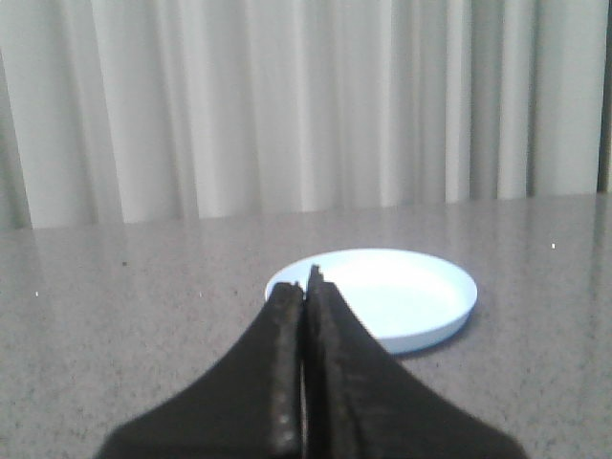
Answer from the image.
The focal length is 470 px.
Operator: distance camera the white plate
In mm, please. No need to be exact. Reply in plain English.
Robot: Relative to the camera, the white plate sits at a depth of 427 mm.
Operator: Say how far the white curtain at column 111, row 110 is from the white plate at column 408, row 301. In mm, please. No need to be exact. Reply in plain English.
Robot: Taking depth into account, the white curtain at column 111, row 110 and the white plate at column 408, row 301 are 560 mm apart.
